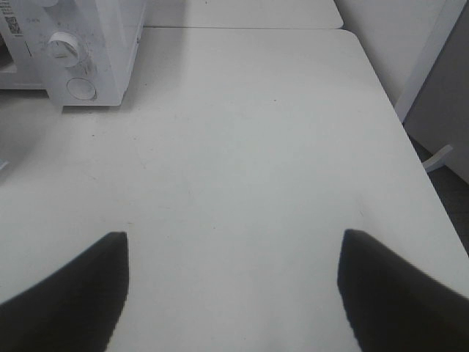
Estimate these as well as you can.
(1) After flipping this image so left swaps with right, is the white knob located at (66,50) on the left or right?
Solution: Right.
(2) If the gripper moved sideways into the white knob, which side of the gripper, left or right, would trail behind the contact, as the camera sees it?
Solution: Right.
